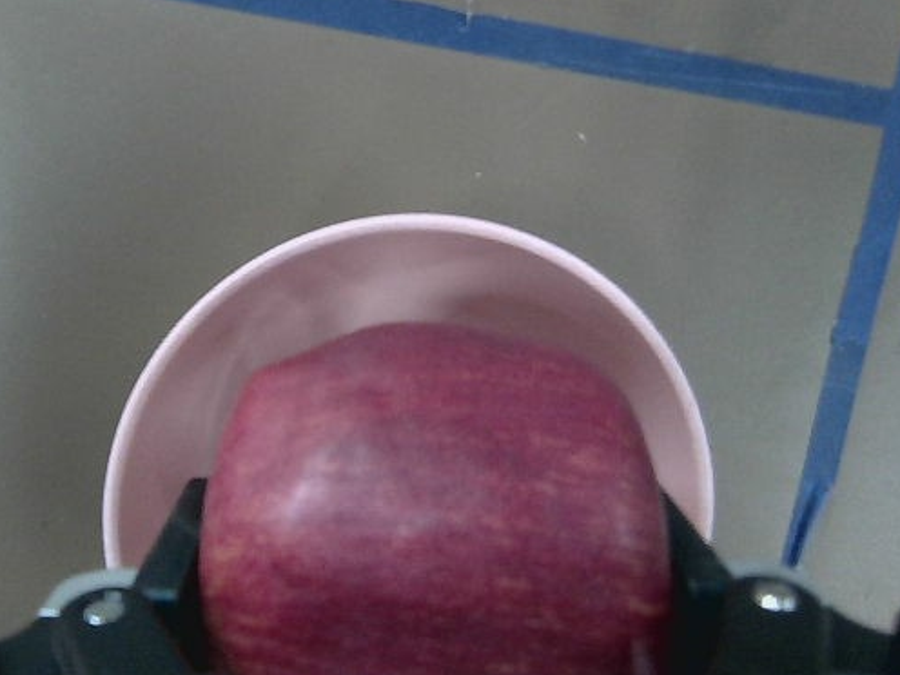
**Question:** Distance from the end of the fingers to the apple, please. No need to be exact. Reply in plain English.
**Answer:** The fingertips are 51 mm from the apple.

